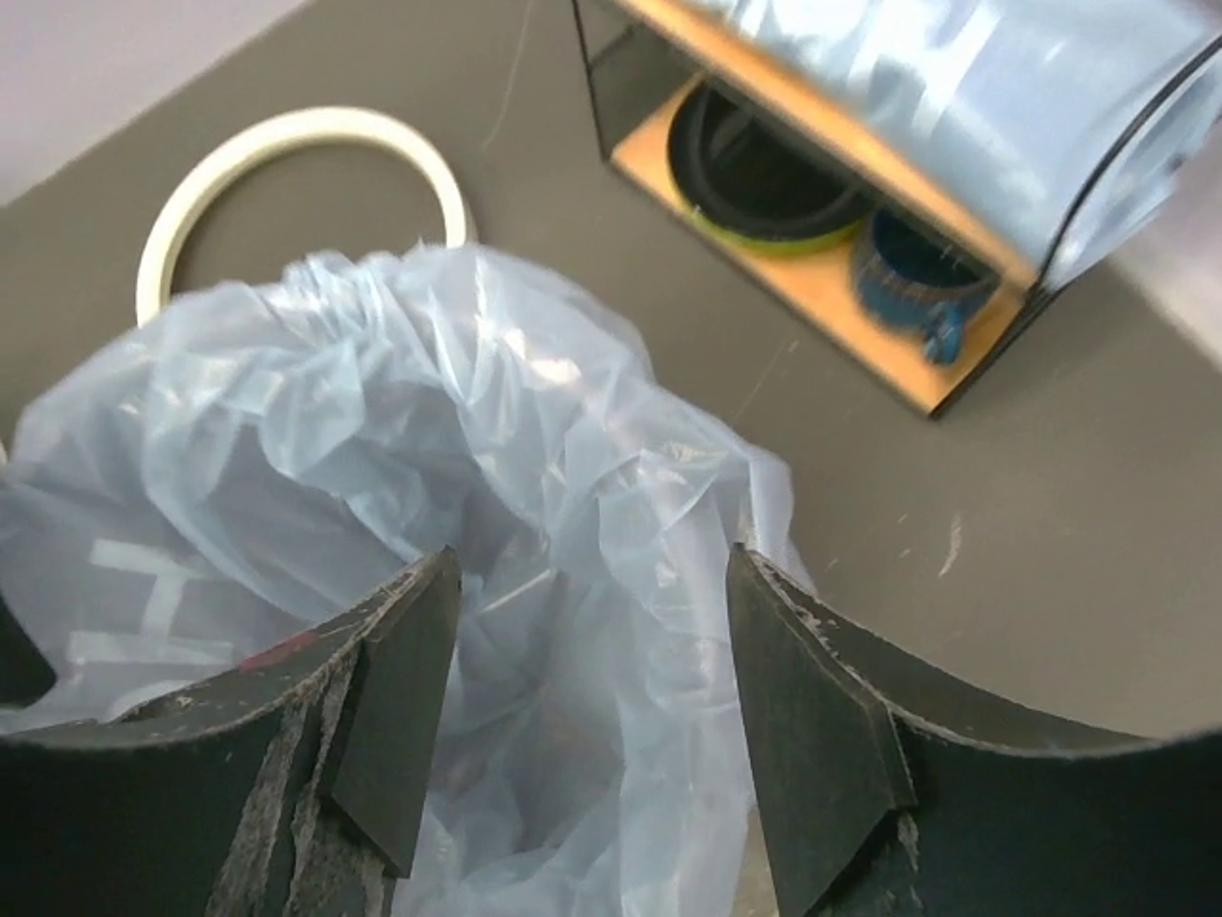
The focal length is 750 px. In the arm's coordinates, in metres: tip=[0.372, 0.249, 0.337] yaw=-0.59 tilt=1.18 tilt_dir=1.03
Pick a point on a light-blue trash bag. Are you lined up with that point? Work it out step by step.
Light-blue trash bag: pixel (270, 447)
Going straight down, the gripper lands at: (622, 605)
Offset right in the image ≈ -0.108 m
Offset up in the image ≈ 0.048 m
Image right, in the arm's axes = (cos(yaw), sin(yaw)) = (cos(-0.59), sin(-0.59)) = (0.831, -0.556)
Image up, in the arm's axes = (-sin(yaw), cos(yaw)) = (0.556, 0.831)
Move = offset right * image right + offset up * image up = -0.108 * (0.831, -0.556) + 0.048 * (0.556, 0.831) = (-0.063, 0.100) m
Goal = tip + move = (0.372, 0.249) + (-0.063, 0.100) = (0.309, 0.349) m
Length of the move = sqrt((-0.063)^2 + 0.100^2) = 0.118 m
Lined up (within 0.02 m)? 0.118 >= 0.02, so no
